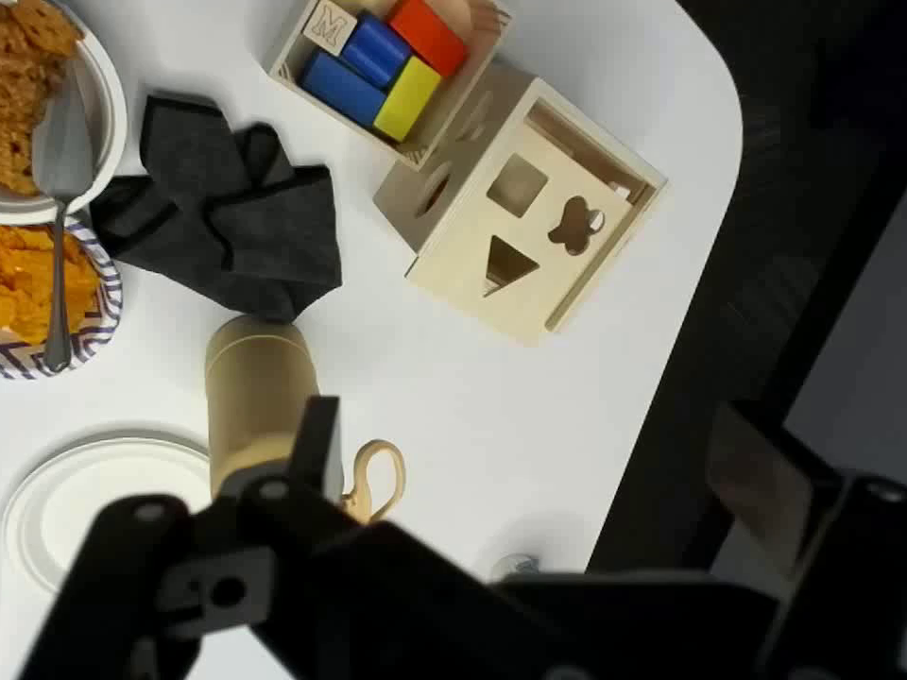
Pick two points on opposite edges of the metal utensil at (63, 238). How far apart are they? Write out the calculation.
True span: about 19.5 cm
Edge pixels: (63, 83), (63, 369)
Apparent span = 369 - 83 = 286 px
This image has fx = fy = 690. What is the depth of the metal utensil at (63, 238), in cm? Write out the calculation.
Depth = focal length * true span / apparent span = 690 * 19.5 / 286 = 47.0 cm
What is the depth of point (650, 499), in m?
2.113
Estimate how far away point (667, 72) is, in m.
0.606
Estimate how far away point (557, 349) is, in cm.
71.7
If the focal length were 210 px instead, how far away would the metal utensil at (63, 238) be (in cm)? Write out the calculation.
Depth = focal length * true span / apparent span = 210 * 19.5 / 286 = 14.3 cm
